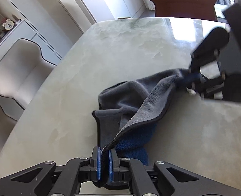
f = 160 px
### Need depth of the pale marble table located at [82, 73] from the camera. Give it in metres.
about 0.519 m

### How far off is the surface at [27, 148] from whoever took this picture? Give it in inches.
about 16.6 in

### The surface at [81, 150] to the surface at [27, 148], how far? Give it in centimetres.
about 22.0 cm

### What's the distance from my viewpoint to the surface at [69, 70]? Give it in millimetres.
about 562 mm

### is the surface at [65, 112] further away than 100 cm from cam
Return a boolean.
false

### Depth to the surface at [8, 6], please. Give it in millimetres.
about 894 mm

